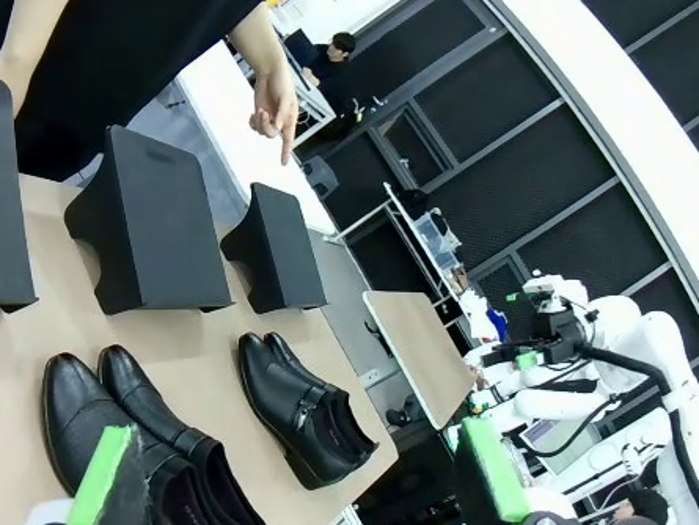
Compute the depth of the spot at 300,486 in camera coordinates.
roughly 81.7 centimetres
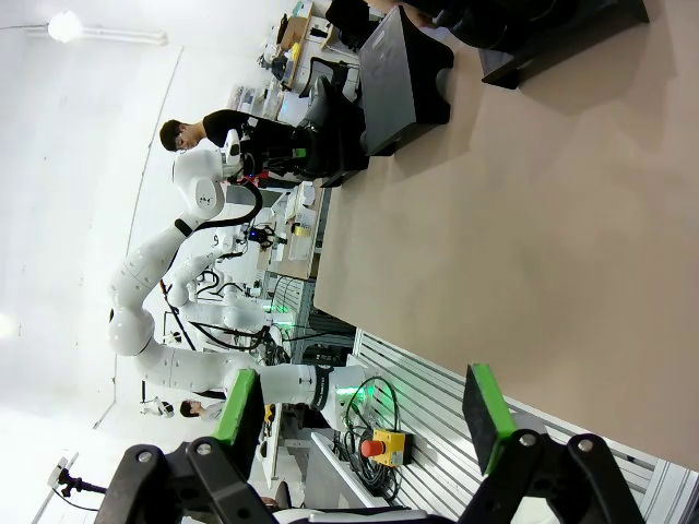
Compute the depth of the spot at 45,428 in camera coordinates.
roughly 314.0 centimetres
